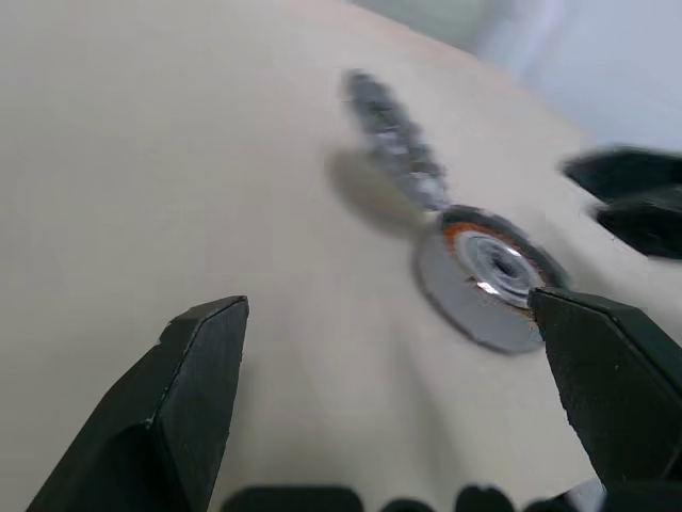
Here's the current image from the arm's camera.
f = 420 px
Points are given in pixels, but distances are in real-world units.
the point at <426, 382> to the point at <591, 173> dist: 14cm
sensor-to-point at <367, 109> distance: 21cm
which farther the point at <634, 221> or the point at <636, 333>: the point at <634, 221>
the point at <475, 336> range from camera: 20cm
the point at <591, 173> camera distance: 21cm
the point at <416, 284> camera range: 22cm
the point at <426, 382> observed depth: 18cm
